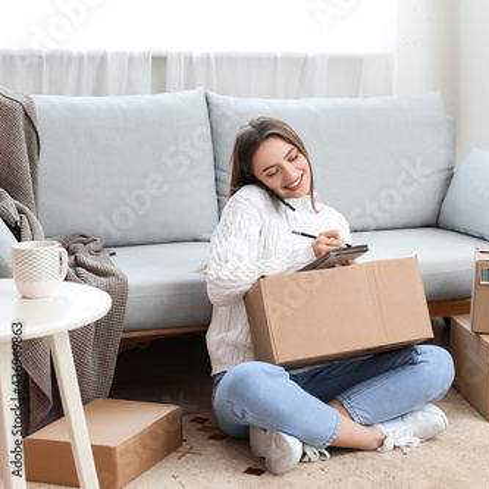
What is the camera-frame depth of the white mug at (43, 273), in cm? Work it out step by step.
Edges: (39, 240), (39, 299)
Actual size across the view ≈ 10.1 cm
Size in the image = 299 − 240 = 59 px
Focal length ≈ 900 px
Depth = focal length × actual size / size in the image = 900 × 10.1 / 59 = 154.1 cm
